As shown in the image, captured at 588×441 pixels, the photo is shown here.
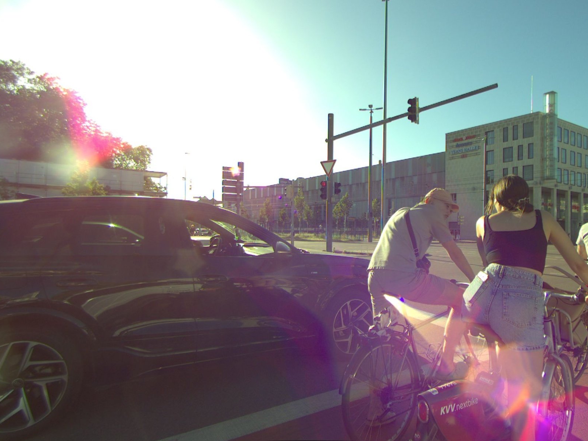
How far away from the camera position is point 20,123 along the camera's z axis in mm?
47748

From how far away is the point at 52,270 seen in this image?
2.58m

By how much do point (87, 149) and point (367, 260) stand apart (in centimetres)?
5638

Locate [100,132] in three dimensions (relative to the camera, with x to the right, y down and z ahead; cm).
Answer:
(-2777, -1211, 5369)

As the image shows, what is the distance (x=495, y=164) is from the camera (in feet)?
209

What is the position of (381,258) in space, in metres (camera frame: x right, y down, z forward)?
(0.61, 0.25, 2.48)

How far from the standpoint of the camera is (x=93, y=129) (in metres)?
52.1

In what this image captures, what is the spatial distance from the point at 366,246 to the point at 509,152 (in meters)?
71.1

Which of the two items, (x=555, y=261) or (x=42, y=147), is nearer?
(x=555, y=261)

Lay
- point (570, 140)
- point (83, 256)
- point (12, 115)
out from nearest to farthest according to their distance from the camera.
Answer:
point (83, 256) < point (12, 115) < point (570, 140)

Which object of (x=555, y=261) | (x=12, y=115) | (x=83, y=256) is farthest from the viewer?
(x=12, y=115)

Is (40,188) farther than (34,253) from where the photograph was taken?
Yes

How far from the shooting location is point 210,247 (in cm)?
455

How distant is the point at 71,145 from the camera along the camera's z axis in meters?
55.8

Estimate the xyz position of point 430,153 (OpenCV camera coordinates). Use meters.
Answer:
(29.16, -13.76, 75.75)

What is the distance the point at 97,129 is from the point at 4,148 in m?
10.5

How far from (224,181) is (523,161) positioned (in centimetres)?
5311

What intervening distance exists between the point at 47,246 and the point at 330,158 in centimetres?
1407

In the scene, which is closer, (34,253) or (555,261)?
(555,261)

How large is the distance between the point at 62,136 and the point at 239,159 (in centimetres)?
3211

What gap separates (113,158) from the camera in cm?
6297

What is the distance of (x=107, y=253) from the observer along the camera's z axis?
9.35 ft

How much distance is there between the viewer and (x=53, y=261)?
2680 millimetres
